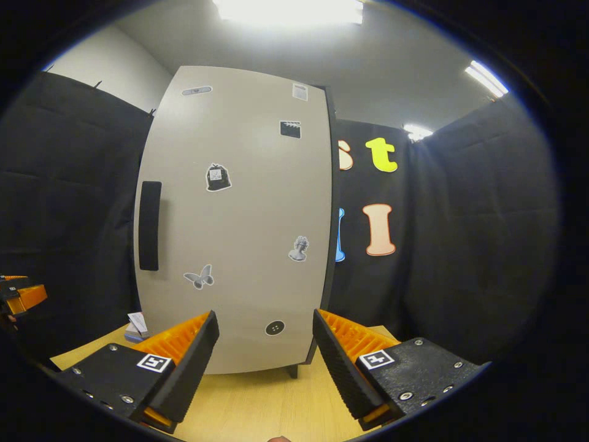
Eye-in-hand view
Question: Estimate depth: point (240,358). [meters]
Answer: 0.279 meters

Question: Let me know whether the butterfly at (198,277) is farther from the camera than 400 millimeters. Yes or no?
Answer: No

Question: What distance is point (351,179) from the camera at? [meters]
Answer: 0.958 meters

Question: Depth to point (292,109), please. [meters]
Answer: 0.320 meters

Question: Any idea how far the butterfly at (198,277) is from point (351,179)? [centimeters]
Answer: 89.4 centimeters

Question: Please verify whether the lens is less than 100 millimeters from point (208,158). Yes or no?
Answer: No

